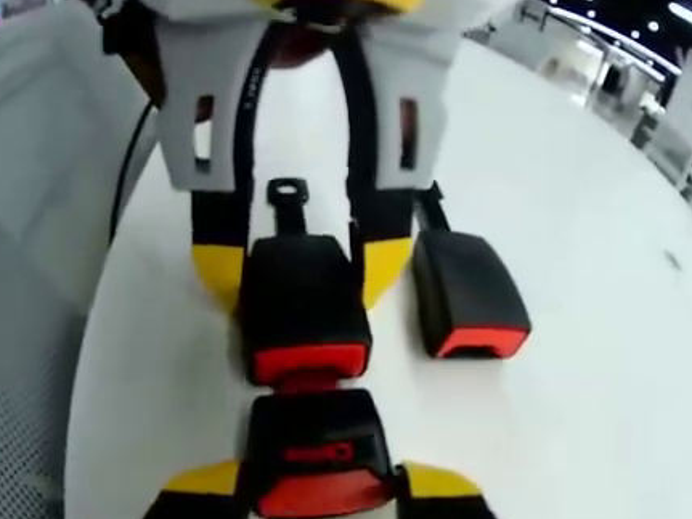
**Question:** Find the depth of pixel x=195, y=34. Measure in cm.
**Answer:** About 7.8 centimetres

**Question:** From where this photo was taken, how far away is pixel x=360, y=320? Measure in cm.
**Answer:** About 13.5 centimetres

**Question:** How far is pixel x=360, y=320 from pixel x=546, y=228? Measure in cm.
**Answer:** About 22.3 centimetres

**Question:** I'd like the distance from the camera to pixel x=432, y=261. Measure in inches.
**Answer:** About 6.7 inches

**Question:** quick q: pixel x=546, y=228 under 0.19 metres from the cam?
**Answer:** No

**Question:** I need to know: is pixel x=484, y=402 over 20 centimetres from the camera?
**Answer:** No

